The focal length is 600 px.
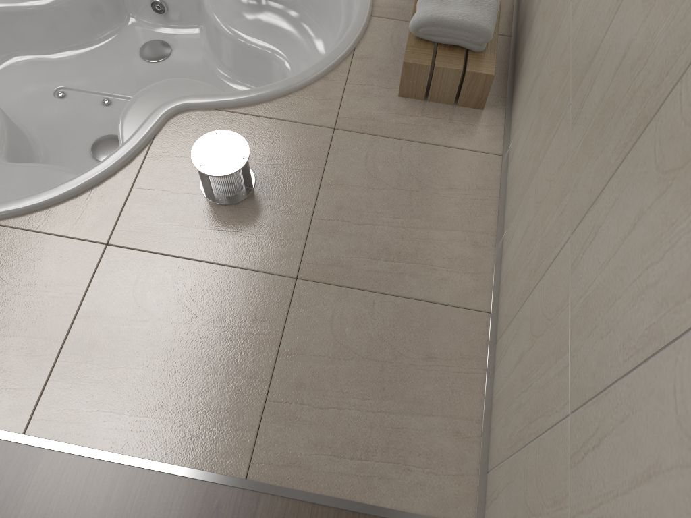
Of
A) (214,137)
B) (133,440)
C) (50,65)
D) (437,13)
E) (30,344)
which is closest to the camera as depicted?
(133,440)

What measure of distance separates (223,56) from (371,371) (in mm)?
1799

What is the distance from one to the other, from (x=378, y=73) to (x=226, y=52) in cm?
102

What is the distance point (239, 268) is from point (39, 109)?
5.38 ft

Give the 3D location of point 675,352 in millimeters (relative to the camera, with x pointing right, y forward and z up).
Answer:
(326, 592, -92)

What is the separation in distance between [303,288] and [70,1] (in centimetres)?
195

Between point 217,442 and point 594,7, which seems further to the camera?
point 217,442

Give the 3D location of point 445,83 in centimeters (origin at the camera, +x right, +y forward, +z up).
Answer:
(29, 173, 51)

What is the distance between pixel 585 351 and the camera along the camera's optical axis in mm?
837

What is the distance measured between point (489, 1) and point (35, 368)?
152 cm

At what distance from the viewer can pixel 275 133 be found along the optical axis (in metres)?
1.73

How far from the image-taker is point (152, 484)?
1.27 m

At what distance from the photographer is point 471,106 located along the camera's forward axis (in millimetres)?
1796

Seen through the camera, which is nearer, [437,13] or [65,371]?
[65,371]

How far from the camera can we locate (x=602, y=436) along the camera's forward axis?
0.73 meters

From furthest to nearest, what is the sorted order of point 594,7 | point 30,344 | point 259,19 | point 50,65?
point 50,65, point 259,19, point 30,344, point 594,7

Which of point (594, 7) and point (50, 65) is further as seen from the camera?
point (50, 65)

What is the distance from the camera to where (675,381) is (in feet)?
1.91

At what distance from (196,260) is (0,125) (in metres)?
1.25

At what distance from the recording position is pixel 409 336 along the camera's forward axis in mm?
1442

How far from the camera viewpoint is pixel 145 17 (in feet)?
9.27

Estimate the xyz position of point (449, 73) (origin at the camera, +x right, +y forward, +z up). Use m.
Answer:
(0.29, 1.70, 0.53)

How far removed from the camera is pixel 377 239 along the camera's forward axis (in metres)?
1.57
